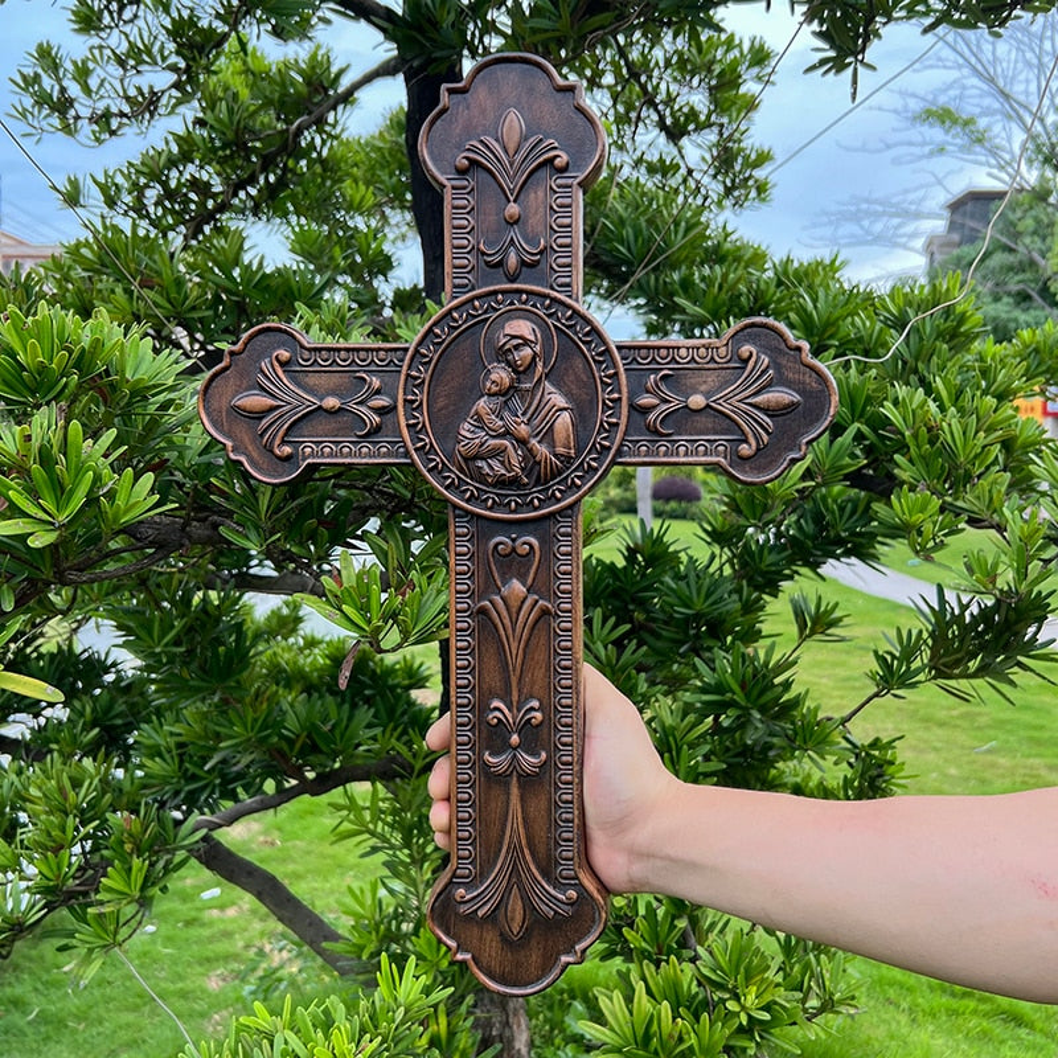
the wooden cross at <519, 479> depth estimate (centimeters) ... 67.9
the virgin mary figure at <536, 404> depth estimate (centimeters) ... 67.7
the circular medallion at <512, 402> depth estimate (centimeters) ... 67.8
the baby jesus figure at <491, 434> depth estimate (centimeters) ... 67.7
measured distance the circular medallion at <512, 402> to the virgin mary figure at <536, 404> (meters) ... 0.012
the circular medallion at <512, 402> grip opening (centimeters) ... 10.9
